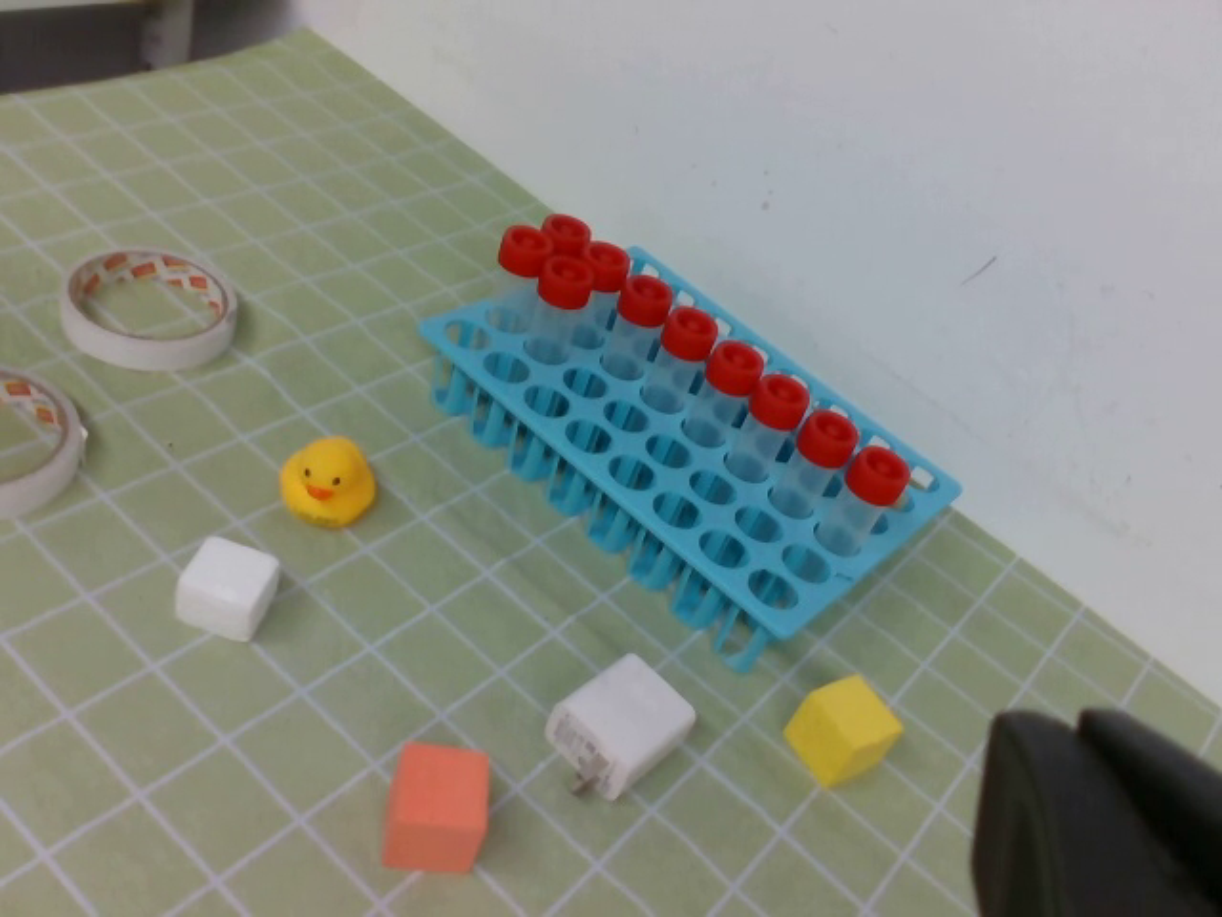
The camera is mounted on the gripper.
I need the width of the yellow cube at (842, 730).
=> about 4.9 cm
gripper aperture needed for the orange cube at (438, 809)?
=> about 3.9 cm
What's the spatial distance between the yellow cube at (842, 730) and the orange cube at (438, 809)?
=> about 19.9 cm
